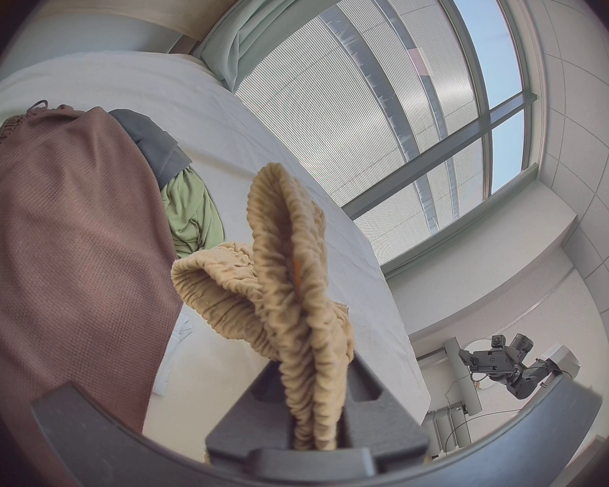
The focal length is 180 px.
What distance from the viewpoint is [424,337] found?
2.03 meters

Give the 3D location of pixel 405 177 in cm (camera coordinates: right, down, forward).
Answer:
(83.8, -55.0, 130.7)

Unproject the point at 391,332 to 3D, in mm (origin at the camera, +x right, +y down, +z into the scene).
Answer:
(409, 423, 738)

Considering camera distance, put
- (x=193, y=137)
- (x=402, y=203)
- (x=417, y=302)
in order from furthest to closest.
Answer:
(x=417, y=302) > (x=402, y=203) > (x=193, y=137)

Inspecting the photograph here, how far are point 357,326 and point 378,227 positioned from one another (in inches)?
55.33

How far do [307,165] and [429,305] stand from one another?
1938 millimetres

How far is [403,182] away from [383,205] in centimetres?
27.8

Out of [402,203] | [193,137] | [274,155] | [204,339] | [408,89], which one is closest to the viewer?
[204,339]

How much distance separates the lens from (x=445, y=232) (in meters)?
1.73

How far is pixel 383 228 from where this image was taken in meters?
1.71

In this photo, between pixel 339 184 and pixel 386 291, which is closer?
pixel 386 291

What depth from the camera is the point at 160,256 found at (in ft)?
0.53

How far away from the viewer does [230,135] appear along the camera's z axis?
1.533 ft

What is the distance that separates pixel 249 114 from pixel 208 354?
1025 millimetres

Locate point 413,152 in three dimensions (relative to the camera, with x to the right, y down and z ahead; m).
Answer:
(0.907, -0.766, 1.232)

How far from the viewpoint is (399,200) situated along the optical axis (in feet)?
4.87

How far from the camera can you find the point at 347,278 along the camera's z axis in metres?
0.64

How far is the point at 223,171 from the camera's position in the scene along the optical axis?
1.170 feet

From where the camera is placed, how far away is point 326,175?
1.32m

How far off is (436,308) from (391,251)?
0.85 meters

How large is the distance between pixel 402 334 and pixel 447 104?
172.8 cm

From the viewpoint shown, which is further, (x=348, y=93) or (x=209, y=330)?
(x=348, y=93)

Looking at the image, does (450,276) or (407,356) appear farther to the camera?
(450,276)
